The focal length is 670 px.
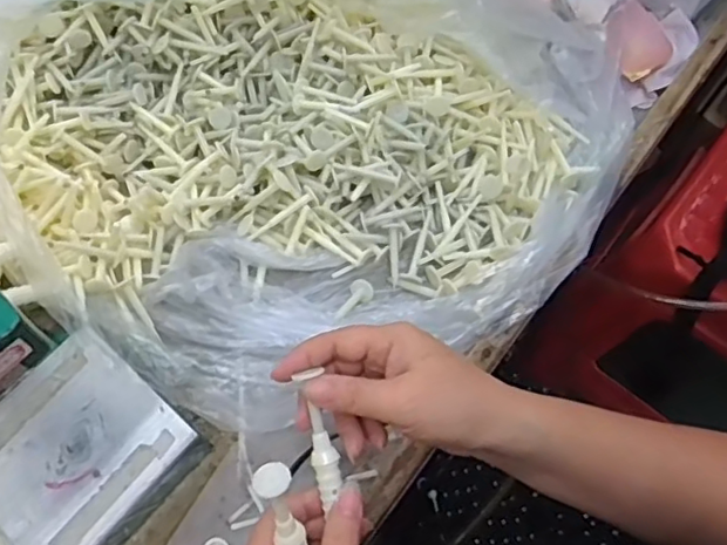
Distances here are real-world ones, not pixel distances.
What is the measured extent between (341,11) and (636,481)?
1.424ft

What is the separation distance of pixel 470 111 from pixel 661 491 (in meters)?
0.340

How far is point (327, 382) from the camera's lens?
1.268ft

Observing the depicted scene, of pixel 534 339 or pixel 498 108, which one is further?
pixel 534 339

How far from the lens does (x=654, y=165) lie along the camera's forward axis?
98.3cm

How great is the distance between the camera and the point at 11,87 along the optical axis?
54.1cm

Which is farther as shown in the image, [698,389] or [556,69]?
[698,389]

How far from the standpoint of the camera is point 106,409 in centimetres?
46.7

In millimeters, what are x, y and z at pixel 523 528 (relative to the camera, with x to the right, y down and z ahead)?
(116, 183, 521)

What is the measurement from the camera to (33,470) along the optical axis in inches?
17.79

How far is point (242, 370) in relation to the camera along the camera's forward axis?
1.712ft

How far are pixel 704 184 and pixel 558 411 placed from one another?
0.499m

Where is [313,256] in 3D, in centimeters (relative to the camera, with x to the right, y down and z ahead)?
(-4.1, -1.6, 54.3)

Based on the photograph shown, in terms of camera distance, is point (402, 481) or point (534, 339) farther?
point (534, 339)

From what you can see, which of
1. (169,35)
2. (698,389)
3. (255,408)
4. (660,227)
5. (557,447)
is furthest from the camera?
(698,389)

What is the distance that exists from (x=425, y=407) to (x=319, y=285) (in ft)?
0.644

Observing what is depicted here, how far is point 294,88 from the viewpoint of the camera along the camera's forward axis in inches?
23.09

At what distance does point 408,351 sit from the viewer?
387 mm

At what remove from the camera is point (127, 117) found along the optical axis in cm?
57.4

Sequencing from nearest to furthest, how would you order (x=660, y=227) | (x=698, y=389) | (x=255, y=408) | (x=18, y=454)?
(x=18, y=454)
(x=255, y=408)
(x=660, y=227)
(x=698, y=389)

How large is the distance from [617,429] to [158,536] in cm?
31.1

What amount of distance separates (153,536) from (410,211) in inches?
11.96

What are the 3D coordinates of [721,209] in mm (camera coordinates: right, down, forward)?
(396, -74, 751)
